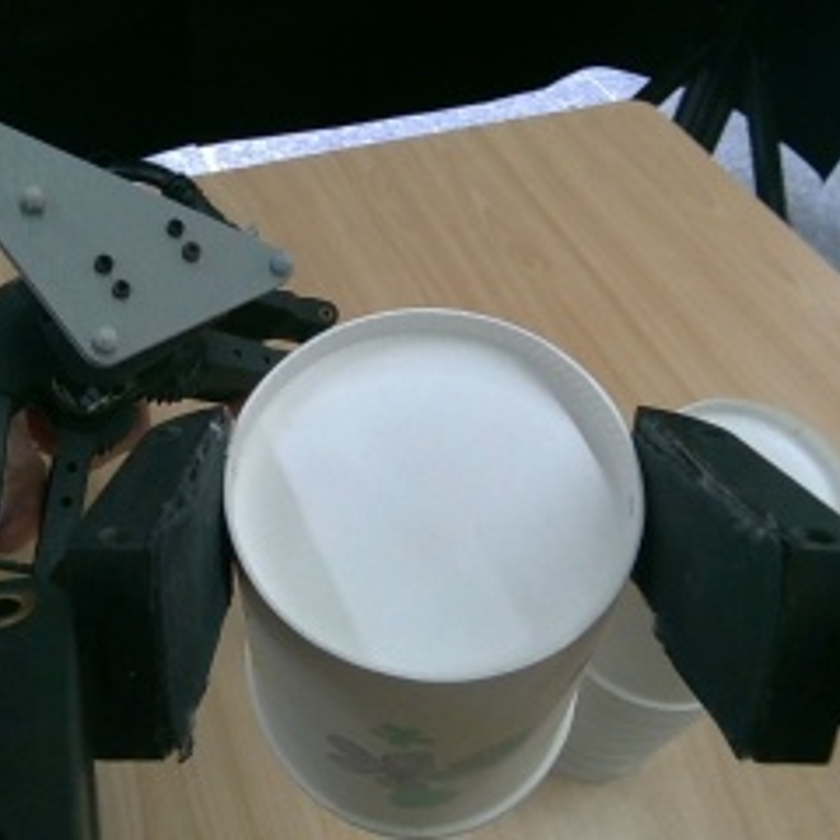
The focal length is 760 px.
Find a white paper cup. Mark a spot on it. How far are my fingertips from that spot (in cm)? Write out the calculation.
Where the fingertips would meet: pixel (422, 463), depth: about 11.2 cm
White paper cup: pixel (428, 561), depth: about 8.6 cm
Forward = object depth - fingertip depth = 8.6 - 11.2 = -2.6 cm
Right of the fingertips: about -0.1 cm
Down from the fingertips: about 1.0 cm
Straight-line distance = sqrt(forward^2 + right^2 + down^2) = sqrt((-2.6)^2 + (-0.1)^2 + 1.0^2) = 2.8 cm
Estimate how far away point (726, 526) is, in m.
0.077
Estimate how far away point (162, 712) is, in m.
0.072
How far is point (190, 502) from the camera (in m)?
0.079
